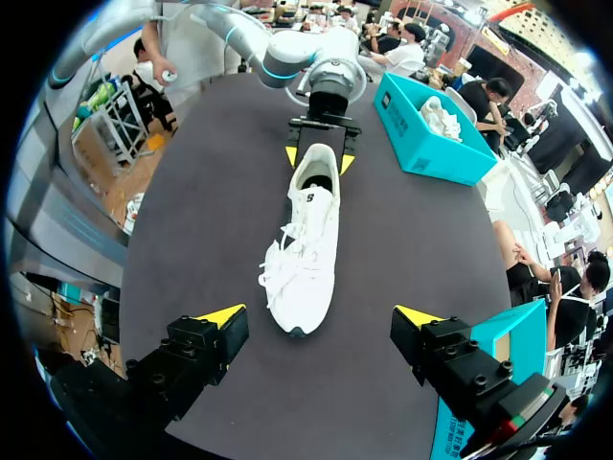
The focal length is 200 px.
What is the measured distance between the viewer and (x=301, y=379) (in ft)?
0.851

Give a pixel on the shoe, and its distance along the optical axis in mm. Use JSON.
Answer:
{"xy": [306, 239], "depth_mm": 271}

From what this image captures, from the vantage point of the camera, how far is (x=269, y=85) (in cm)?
39.4

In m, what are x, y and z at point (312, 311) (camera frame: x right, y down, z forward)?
(-0.010, 0.100, 0.253)

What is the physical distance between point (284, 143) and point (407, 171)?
1.044ft

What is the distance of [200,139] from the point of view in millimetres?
427

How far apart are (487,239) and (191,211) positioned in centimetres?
75.5

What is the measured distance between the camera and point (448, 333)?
0.062m

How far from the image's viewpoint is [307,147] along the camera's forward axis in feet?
1.494

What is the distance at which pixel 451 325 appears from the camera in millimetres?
68

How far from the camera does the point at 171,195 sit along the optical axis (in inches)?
13.75

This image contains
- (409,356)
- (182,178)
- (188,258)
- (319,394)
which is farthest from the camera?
(182,178)

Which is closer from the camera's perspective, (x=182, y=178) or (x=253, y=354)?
(x=253, y=354)

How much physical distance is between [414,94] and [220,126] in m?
0.678

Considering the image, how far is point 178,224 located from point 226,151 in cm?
20.8

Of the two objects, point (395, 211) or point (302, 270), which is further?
point (395, 211)

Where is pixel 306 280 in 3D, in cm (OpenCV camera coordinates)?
(-1.9, 5.8, 25.9)

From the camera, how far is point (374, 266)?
35.6cm
